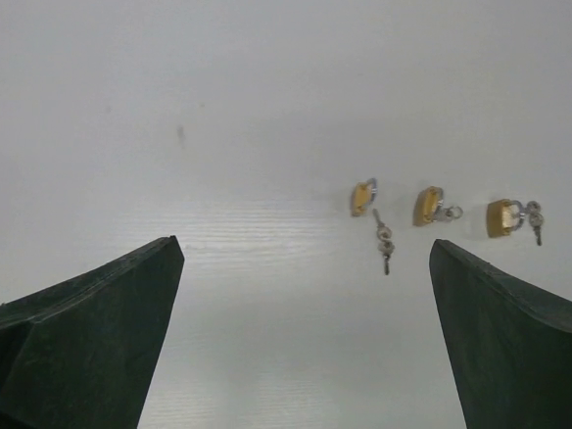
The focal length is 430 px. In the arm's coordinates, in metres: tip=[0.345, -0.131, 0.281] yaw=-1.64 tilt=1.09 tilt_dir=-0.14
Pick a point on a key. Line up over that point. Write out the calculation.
Key: pixel (535, 217)
Spot straight below the gripper: (283, 269)
Error right in the image ~ 0.271 m
Error up in the image ~ 0.056 m
Image right, in the arm's axes = (cos(yaw), sin(yaw)) = (cos(-1.64), sin(-1.64)) = (-0.069, -0.998)
Image up, in the arm's axes = (-sin(yaw), cos(yaw)) = (0.998, -0.069)
Move = error right * image right + error up * image up = 0.271 * (-0.069, -0.998) + 0.056 * (0.998, -0.069) = (0.037, -0.274) m
Target = tip + move = (0.345, -0.131) + (0.037, -0.274) = (0.382, -0.405) m
Length of the move = sqrt(0.037**2 + (-0.274)**2) = 0.276 m
Lined up before moving (within 0.02 m)? 0.276 >= 0.02, so no
